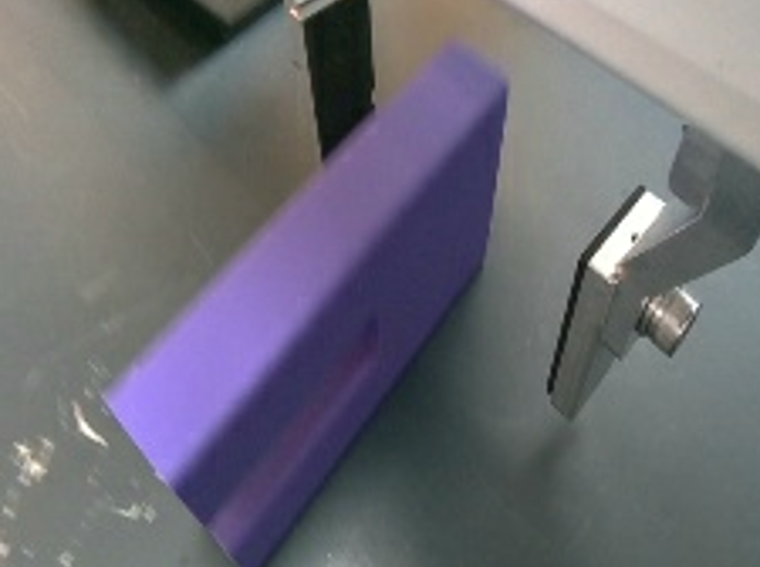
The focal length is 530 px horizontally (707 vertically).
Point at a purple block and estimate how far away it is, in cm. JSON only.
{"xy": [258, 393], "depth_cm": 9.6}
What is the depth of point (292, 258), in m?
0.105
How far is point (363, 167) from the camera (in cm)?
11.5
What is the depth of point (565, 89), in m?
0.204
